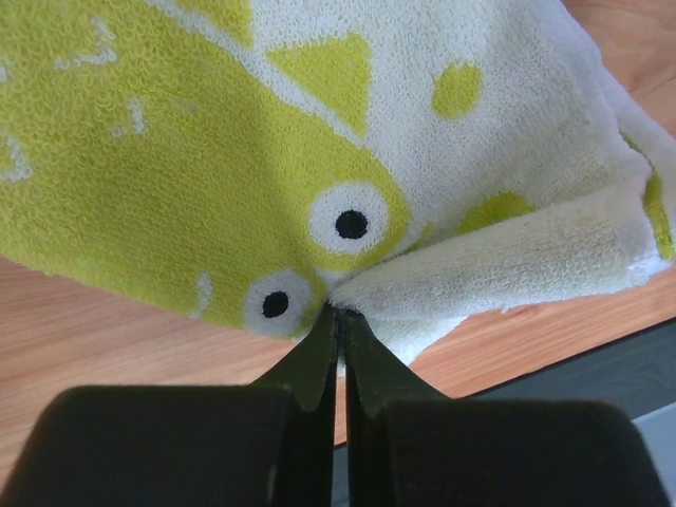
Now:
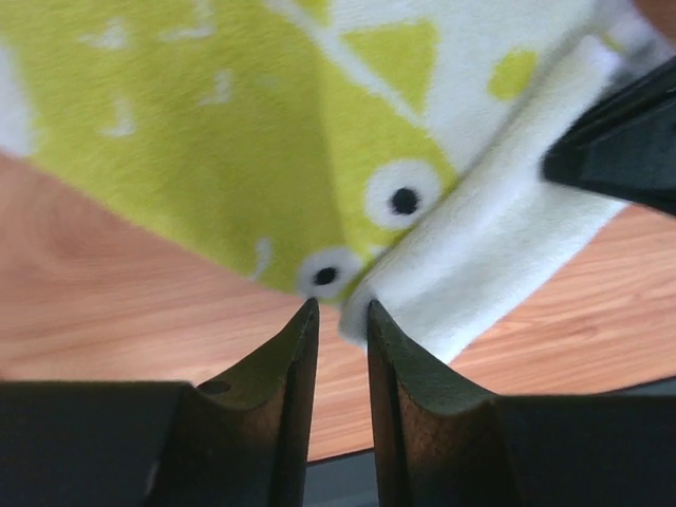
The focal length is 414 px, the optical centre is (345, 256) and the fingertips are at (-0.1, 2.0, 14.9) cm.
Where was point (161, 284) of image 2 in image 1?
[59, 310]
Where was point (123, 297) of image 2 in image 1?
[13, 329]
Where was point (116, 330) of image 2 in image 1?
[12, 366]
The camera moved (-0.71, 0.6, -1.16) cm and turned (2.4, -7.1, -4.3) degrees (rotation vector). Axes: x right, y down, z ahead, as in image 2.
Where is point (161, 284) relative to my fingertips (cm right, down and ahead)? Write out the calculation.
Match in image 1: (59, 310)
Lens distortion: small
With the camera's turn undone = (59, 310) rotated by (-2.4, 7.1, 4.3) degrees = (124, 305)
Parallax in x = 124 - 161 = -37 px
Pixels from centre = 124 - 345 = -221 px
Depth = (focal length * move right - pixels from centre * move ahead) / parallax = (414 * (-0.71) - (-221) * (-1.16)) / (-37) = (-293.94 - 256.36) / (-37) = -550.3 / (-37) = 14.9 cm
Right of the camera = (x - centre x) * depth / focal length = (161 - 345) * 14.9 / 414 = -6.6 cm
Down from the camera = (y - centre y) * depth / focal length = (284 - 256) * 14.9 / 414 = 1.0 cm
From the fingertips = (right, down, depth) - fingertips = (-6.6, 1.0, 14.9) - (-0.1, 2.0, 14.9) = (-6.5, -1.0, 0.0) cm
If I closed now, would that point be between the fingertips? no
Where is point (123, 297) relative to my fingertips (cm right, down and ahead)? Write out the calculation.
Match in image 1: (13, 329)
Lens distortion: small
With the camera's turn undone = (13, 329) rotated by (-2.4, 7.1, 4.3) degrees = (84, 319)
Parallax in x = 84 - 123 = -39 px
Pixels from centre = 84 - 345 = -261 px
Depth = (focal length * move right - pixels from centre * move ahead) / parallax = (414 * (-0.71) - (-261) * (-1.16)) / (-39) = (-293.94 - 302.76) / (-39) = -596.7 / (-39) = 15.3 cm
Right of the camera = (x - centre x) * depth / focal length = (123 - 345) * 15.3 / 414 = -8.2 cm
Down from the camera = (y - centre y) * depth / focal length = (297 - 256) * 15.3 / 414 = 1.5 cm
From the fingertips = (right, down, depth) - fingertips = (-8.2, 1.5, 15.3) - (-0.1, 2.0, 14.9) = (-8.1, -0.5, 0.4) cm
If I closed now, would that point be between the fingertips? no
